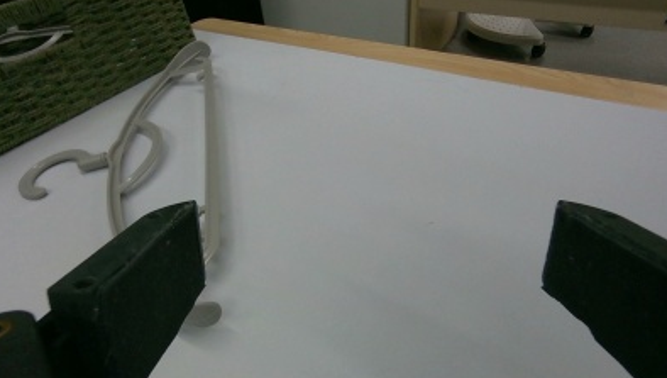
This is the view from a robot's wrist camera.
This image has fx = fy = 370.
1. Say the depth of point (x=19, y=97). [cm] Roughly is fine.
Its depth is about 38 cm.
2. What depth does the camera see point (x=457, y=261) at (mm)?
Somewhere near 237 mm.
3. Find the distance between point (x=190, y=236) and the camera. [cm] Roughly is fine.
Close to 8 cm.
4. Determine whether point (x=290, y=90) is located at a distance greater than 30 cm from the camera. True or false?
true
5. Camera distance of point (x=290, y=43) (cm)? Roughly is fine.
It's about 56 cm away.
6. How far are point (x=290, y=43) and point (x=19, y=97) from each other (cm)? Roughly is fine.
They're about 34 cm apart.
